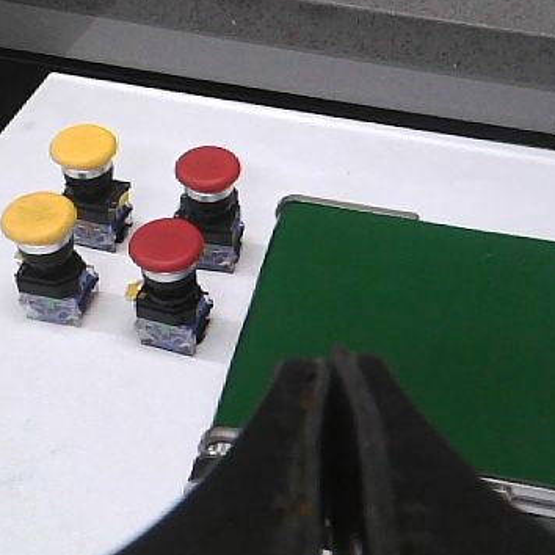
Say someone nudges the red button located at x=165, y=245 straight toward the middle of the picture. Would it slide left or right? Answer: right
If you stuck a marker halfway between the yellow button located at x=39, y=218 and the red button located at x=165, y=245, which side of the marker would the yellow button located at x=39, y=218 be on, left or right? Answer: left
